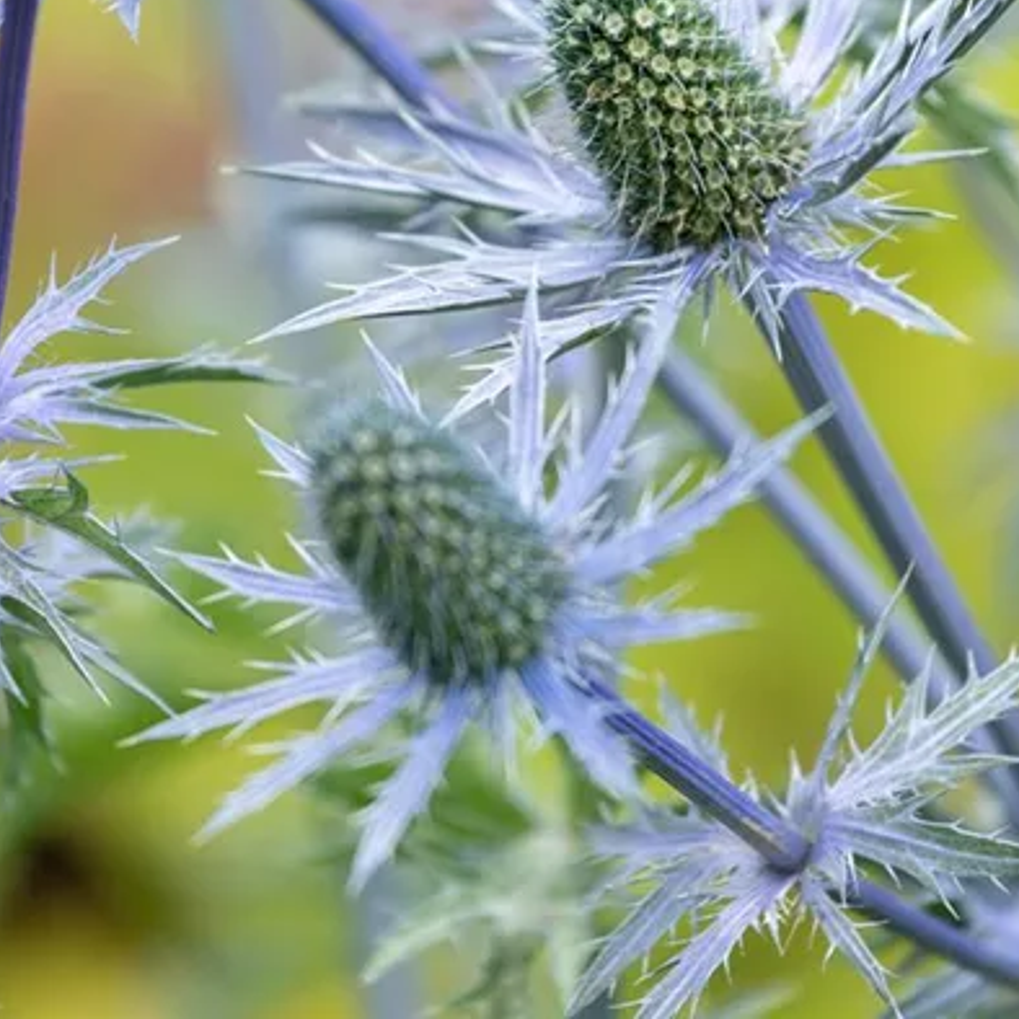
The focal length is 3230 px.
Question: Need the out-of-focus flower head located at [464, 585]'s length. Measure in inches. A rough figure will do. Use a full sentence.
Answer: Lengthwise, the out-of-focus flower head located at [464, 585] comes in at around 2 in.

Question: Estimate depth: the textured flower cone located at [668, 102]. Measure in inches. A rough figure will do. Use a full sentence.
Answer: The image puts the textured flower cone located at [668, 102] at a depth of 9 in.

